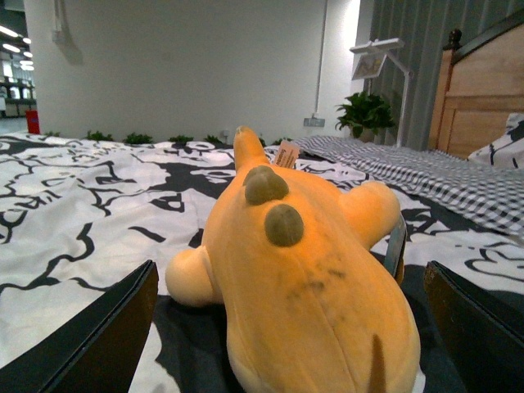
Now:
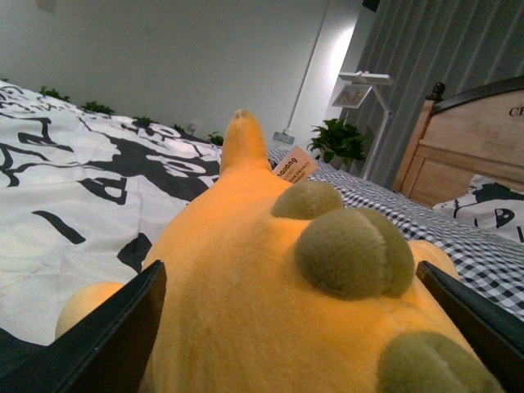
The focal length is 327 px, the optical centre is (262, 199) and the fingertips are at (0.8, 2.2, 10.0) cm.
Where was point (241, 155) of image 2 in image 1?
[245, 158]
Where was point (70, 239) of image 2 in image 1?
[156, 240]
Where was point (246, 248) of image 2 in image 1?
[237, 222]
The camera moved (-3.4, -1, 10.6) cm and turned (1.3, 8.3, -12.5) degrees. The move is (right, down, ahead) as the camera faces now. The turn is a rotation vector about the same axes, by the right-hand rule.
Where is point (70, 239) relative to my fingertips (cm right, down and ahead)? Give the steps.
Match in image 1: (156, 240)
Lens distortion: small, but there's too little parallax to triangulate reliably
Depth by eye ≈ 25.7 cm
Right of the camera = (x - centre x) * depth / focal length = (70 - 262) * 25.7 / 327 = -15.1 cm
Down from the camera = (y - centre y) * depth / focal length = (239 - 199) * 25.7 / 327 = 3.1 cm
From the fingertips = (right, down, depth) - fingertips = (-15.1, 3.1, 25.7) - (0.8, 2.2, 10.0) = (-15.9, 0.9, 15.7) cm
Between the fingers? no
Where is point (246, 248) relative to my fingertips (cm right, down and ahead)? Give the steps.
Match in image 1: (237, 222)
Lens distortion: too large to triangulate
Depth by eye ≈ 8.9 cm
Right of the camera = (x - centre x) * depth / focal length = (246 - 262) * 8.9 / 327 = -0.4 cm
Down from the camera = (y - centre y) * depth / focal length = (248 - 199) * 8.9 / 327 = 1.3 cm
From the fingertips = (right, down, depth) - fingertips = (-0.4, 1.3, 8.9) - (0.8, 2.2, 10.0) = (-1.2, -0.9, -1.1) cm
Between the fingers? maybe
